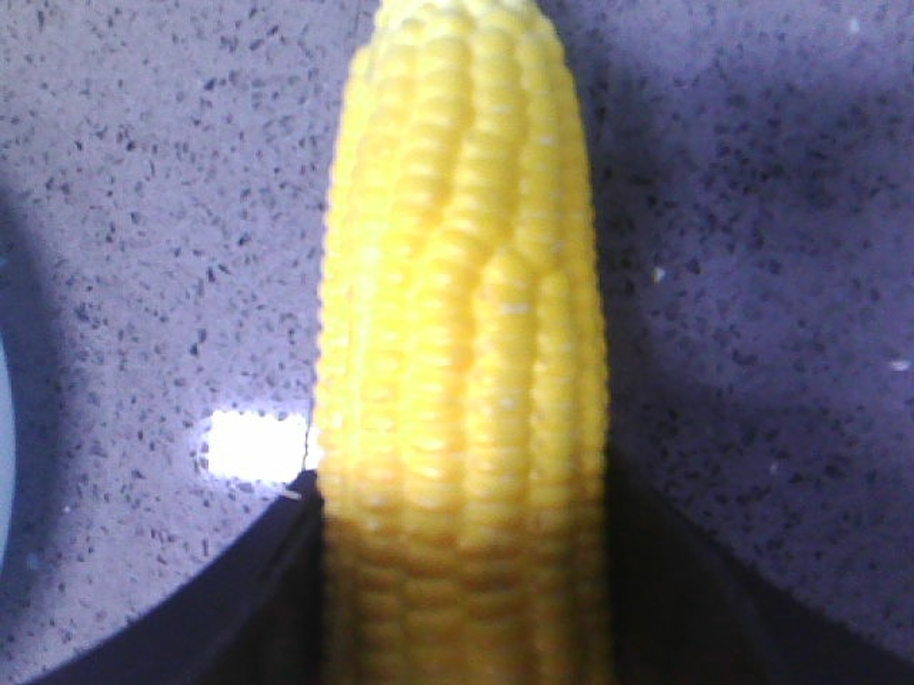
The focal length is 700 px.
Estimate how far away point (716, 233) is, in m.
0.135
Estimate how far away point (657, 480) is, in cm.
13.6
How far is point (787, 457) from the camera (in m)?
0.132
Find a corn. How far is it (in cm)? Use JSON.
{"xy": [461, 403], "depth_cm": 9.4}
